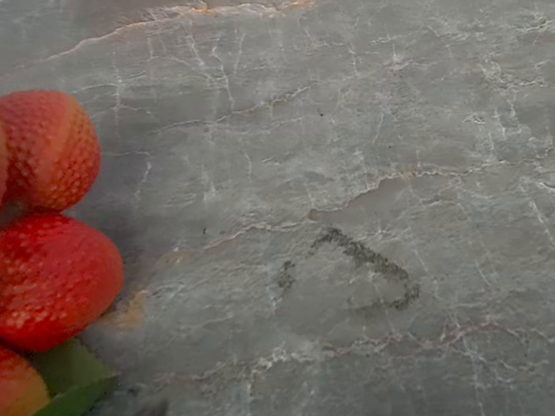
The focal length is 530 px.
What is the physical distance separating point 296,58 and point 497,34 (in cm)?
10.1

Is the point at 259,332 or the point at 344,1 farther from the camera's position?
the point at 344,1

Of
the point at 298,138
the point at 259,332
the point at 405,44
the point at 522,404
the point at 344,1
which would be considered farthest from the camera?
the point at 344,1

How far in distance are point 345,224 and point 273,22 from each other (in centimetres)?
11.6

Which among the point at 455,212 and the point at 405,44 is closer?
the point at 455,212

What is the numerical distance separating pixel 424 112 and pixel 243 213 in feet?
0.284

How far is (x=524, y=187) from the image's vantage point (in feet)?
0.647

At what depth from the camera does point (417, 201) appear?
0.201m

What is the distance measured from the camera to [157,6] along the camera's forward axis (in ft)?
0.923

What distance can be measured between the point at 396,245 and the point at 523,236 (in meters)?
0.048

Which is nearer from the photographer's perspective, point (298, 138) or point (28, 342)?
point (28, 342)

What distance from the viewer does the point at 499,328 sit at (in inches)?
6.76

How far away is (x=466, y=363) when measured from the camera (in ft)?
0.551

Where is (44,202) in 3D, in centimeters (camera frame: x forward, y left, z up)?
(18.2, 6.7, 0.3)

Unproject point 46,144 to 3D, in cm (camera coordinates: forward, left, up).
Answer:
(17.7, 6.6, 1.9)

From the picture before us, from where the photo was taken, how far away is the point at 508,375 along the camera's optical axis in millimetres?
164

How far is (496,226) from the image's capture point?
7.50 inches

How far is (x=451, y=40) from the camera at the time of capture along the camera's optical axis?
24.5cm

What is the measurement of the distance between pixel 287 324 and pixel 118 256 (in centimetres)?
5.9

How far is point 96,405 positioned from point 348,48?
16.6 centimetres

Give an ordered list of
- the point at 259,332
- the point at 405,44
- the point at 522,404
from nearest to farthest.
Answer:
1. the point at 522,404
2. the point at 259,332
3. the point at 405,44

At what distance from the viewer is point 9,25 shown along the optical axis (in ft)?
0.935

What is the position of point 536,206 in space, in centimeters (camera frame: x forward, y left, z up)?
(19.2, -10.1, 0.0)
